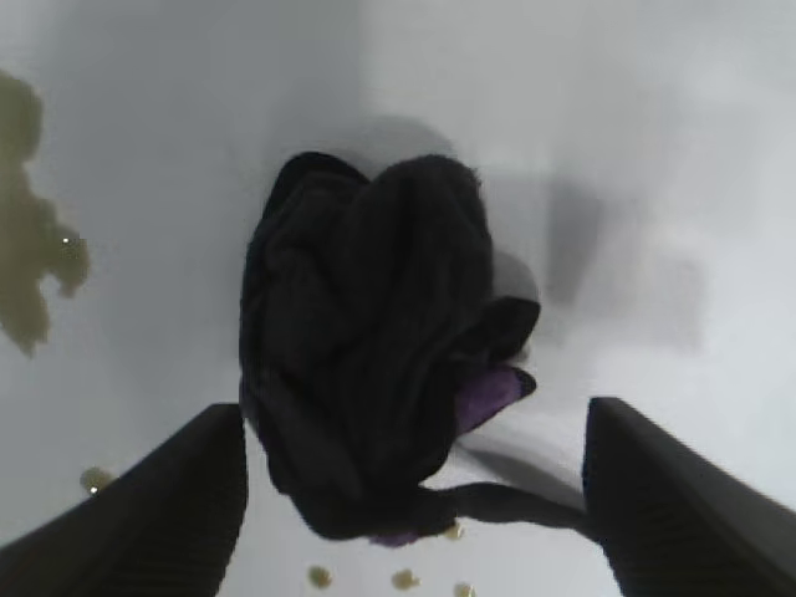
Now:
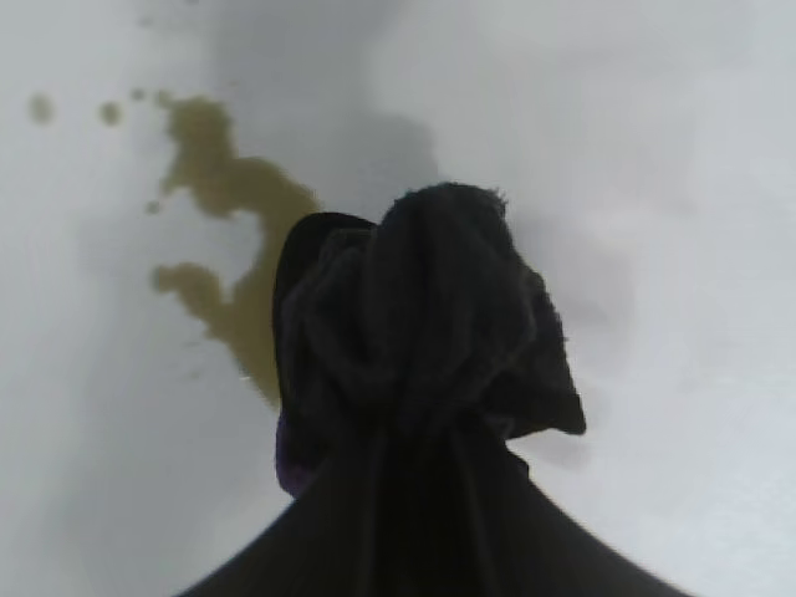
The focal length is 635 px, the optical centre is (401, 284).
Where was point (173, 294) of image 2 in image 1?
out of view
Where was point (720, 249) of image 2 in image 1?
[484, 108]
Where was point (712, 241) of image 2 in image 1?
[474, 99]
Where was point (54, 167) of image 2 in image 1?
out of view
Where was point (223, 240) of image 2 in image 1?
out of view
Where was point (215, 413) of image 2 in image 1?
out of view
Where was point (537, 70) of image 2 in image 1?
out of view
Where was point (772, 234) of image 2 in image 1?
[542, 82]
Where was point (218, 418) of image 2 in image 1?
out of view
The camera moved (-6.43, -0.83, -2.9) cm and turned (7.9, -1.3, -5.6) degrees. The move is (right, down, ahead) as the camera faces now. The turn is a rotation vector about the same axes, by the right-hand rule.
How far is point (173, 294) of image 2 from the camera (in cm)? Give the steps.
Match in image 1: out of view, so can't triangulate
Depth ≈ 23.0 cm
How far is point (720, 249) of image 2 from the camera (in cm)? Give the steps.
Match in image 1: (484, 108)
Lens distortion: small
Without the rotation = (484, 108) rotated by (-7.9, 1.3, 5.6) degrees = (508, 208)
Parallax in x = 508 - 720 = -212 px
Pixels from centre = 508 - 401 = 107 px
Depth = (focal length × move right - pixels from centre × move ahead) / parallax = (635 × (-6.43) - 107 × (-2.9)) / (-212) = (-4083.05 - (-310.3)) / (-212) = -3772.75 / (-212) = 17.8 cm
